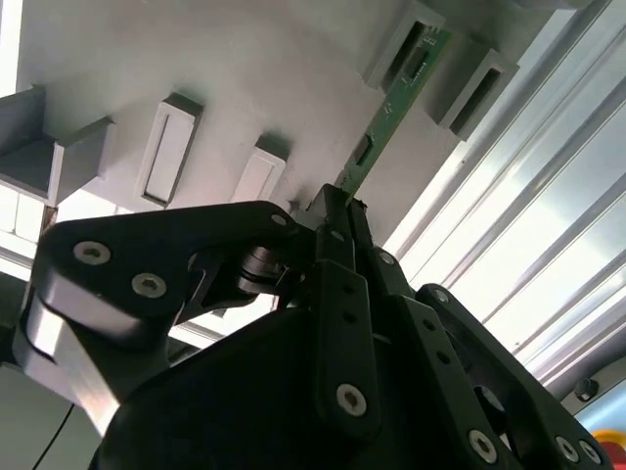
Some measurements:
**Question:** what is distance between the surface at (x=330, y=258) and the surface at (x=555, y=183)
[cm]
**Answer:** 17

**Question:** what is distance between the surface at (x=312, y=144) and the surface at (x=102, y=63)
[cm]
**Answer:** 11

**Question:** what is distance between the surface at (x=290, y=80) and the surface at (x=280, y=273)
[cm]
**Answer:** 11

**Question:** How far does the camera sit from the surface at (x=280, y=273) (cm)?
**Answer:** 11

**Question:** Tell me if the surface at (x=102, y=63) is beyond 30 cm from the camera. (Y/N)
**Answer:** N

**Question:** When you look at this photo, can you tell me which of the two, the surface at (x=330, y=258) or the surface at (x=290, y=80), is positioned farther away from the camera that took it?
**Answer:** surface at (x=290, y=80)

